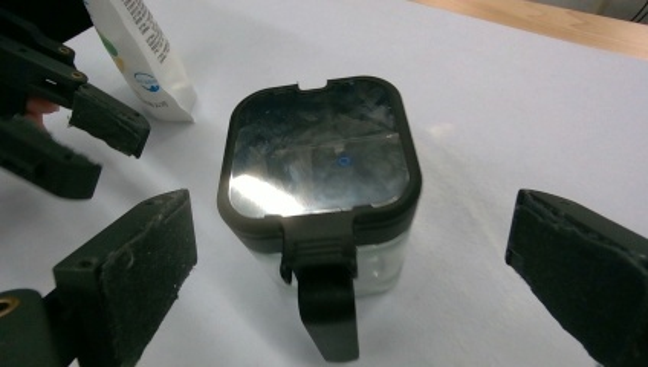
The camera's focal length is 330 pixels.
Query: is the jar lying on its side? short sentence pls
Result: No, the jar is standing upright.
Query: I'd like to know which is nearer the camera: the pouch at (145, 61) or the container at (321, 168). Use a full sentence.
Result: Comparing the pouch at (145, 61) and the container at (321, 168), the smaller distance from the camera belongs to the container.
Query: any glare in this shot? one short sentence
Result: Yes, there's a bright reflection on the jar's shiny lid.
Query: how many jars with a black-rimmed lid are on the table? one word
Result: One
